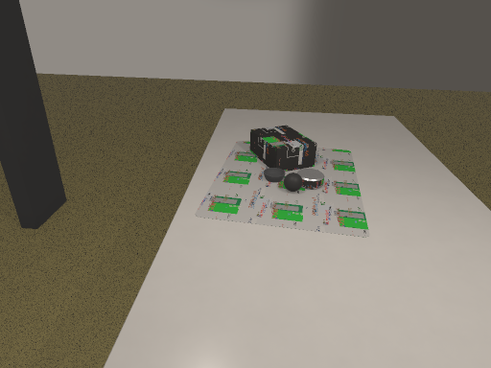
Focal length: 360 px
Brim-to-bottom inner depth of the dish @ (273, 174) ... 0.018m
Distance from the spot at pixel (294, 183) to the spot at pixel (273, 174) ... 0.134m
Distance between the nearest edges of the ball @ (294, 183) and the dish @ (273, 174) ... 0.030m
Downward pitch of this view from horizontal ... 27°
